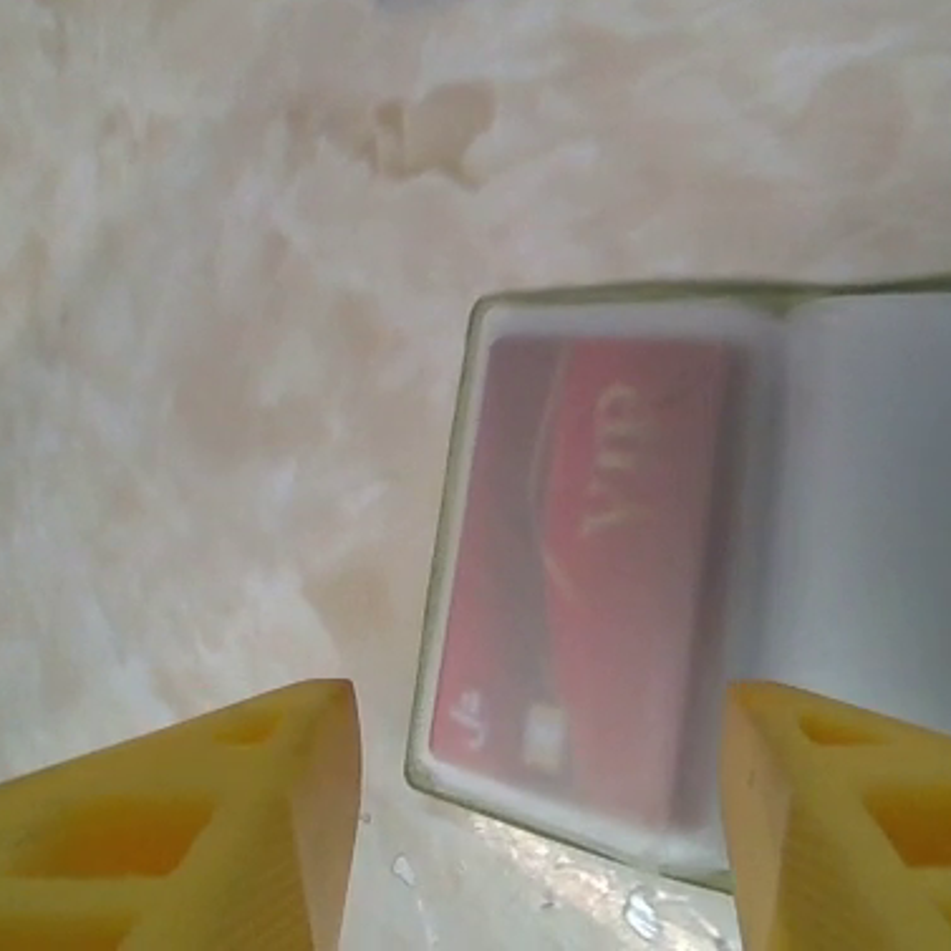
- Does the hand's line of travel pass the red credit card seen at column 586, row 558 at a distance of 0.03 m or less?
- no
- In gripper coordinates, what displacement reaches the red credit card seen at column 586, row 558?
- 0.009 m to the right, 0.042 m down, 0.082 m forward
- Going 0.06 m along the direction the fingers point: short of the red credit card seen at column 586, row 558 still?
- yes
